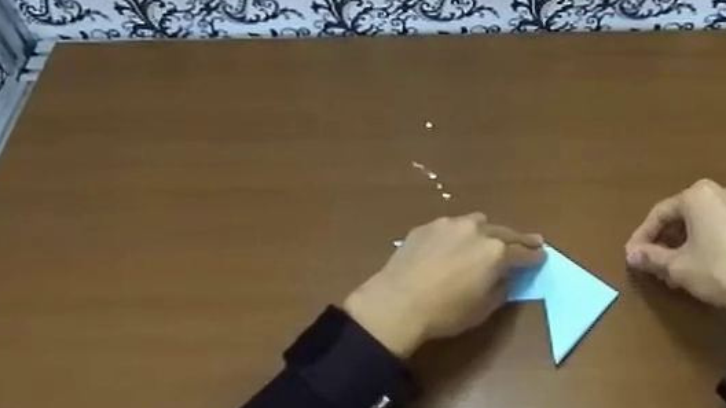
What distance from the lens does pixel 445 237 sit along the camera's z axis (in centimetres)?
55.9

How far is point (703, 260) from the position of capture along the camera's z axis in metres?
0.502

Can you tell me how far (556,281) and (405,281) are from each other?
172 millimetres

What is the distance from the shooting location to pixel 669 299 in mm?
599

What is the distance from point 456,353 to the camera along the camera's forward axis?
602mm

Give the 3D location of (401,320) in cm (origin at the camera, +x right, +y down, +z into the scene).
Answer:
(2.8, 8.3, 51.2)

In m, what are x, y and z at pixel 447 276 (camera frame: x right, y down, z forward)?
(0.064, 0.055, 0.534)

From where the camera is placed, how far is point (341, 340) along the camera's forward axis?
50.9 centimetres

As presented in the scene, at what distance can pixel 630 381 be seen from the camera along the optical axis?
1.834 ft

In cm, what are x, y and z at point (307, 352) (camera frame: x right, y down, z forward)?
(-3.8, 10.3, 51.0)

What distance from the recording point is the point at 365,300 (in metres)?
0.522

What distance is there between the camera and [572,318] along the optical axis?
598mm

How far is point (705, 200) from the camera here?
52.0 cm
